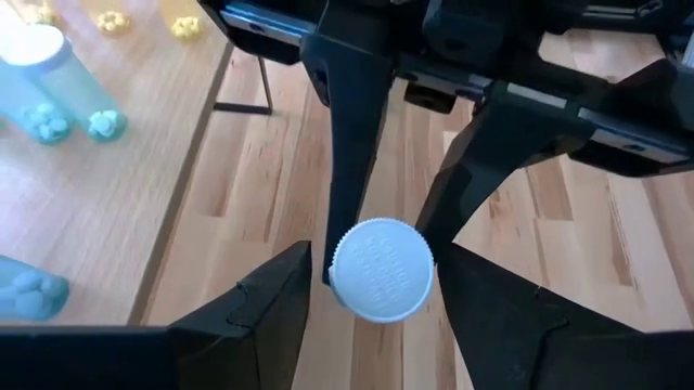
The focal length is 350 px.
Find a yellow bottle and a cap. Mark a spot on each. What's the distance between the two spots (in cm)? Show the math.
Yellow bottle: at (189, 26), depth ≈ 24.7 cm
Cap: at (382, 269), depth ≈ 8.9 cm
Gap in the image plane ≈ 18.5 cm
Depth gap = 24.7 − 8.9 = 15.8 cm
Distance = √(gap in the image plane² + depth gap²) = √(18.5² + 15.8²) = 24.3 cm
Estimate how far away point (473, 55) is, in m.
0.106
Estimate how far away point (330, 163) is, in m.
0.377
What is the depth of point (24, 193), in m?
0.192
